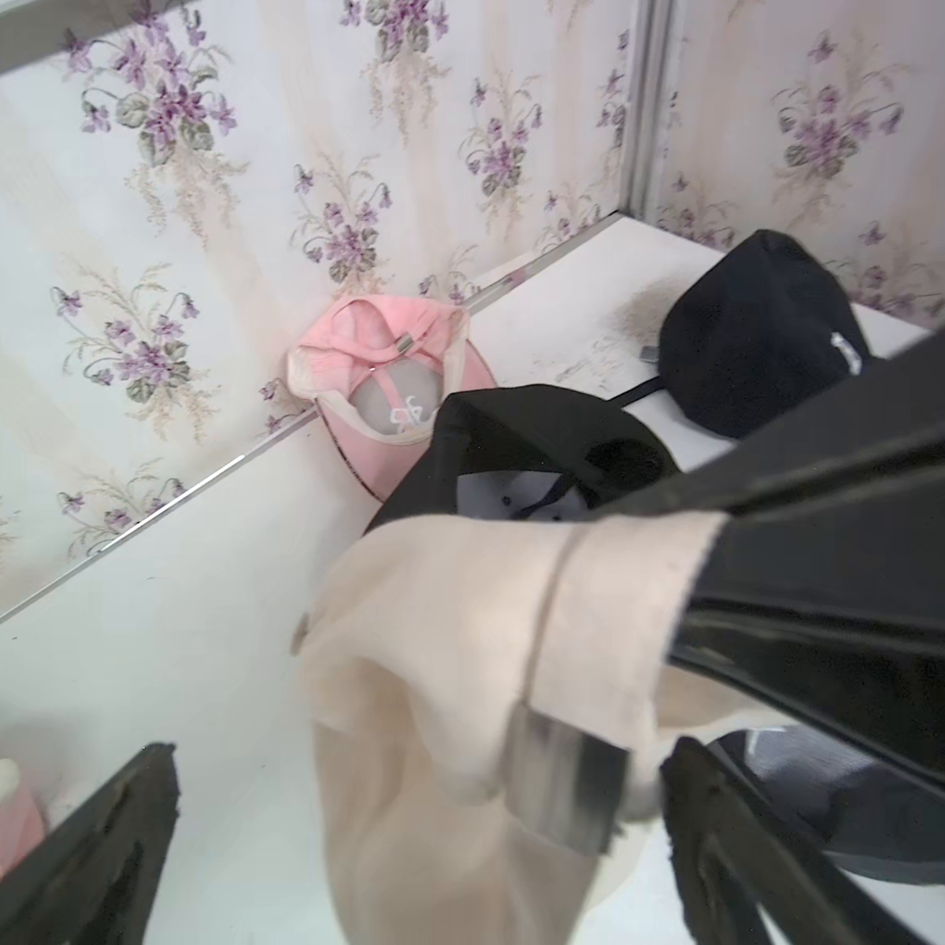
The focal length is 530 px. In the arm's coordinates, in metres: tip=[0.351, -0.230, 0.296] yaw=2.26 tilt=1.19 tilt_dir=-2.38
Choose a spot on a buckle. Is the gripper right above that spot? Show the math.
Buckle: pixel (565, 776)
Going straight down, the gripper lands at: (424, 768)
Offset right in the picture ≈ 0.025 m
Offset up in the picture ≈ -0.005 m
Picture right, in the arm's axes = (cos(yaw), sin(yaw)) = (cos(2.26), sin(2.26)) = (-0.636, 0.772)
Picture up, in the arm's axes = (-sin(yaw), cos(yaw)) = (-0.772, -0.636)
Move = offset right · picture right + offset up · picture up = 0.025 · (-0.636, 0.772) + (-0.005) · (-0.772, -0.636) = (-0.012, 0.022) m
Goal = tip + move = (0.351, -0.230) + (-0.012, 0.022) = (0.339, -0.208) m
Length of the move = √((-0.012)² + 0.022²) = 0.025 m
Lined up (within 0.02 m)? 0.025 ≥ 0.02, so no
